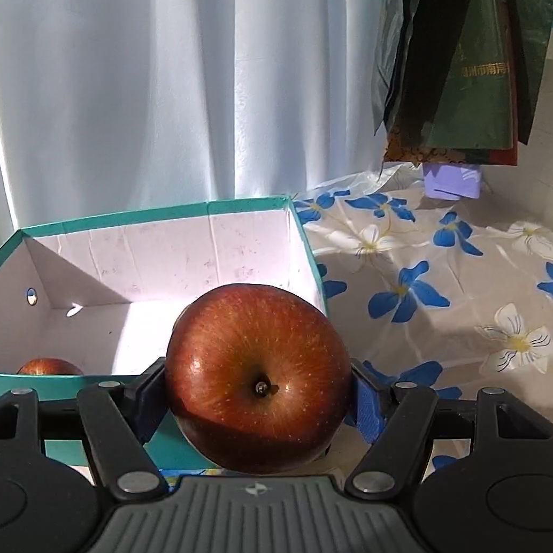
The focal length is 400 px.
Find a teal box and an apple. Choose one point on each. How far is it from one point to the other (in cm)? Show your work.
Teal box: pixel (94, 292), depth ≈ 41.9 cm
Apple: pixel (258, 372), depth ≈ 11.0 cm
Gap in the image plane ≈ 17.9 cm
Depth gap = 41.9 − 11.0 = 30.9 cm
Total distance = √(gap in the image plane² + depth gap²) = √(17.9² + 30.9²) = 35.7 cm
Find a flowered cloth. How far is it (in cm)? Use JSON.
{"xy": [463, 297], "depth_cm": 39.0}
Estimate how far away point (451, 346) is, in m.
0.335
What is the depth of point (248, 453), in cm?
10.6
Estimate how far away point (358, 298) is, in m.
0.409
